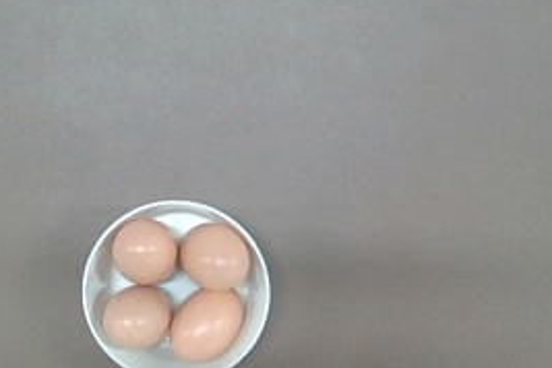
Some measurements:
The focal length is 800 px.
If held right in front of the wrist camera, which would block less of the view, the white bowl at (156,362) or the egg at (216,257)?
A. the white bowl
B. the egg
B
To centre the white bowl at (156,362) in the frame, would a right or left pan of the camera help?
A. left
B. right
A
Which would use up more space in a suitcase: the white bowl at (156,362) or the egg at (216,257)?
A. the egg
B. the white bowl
B
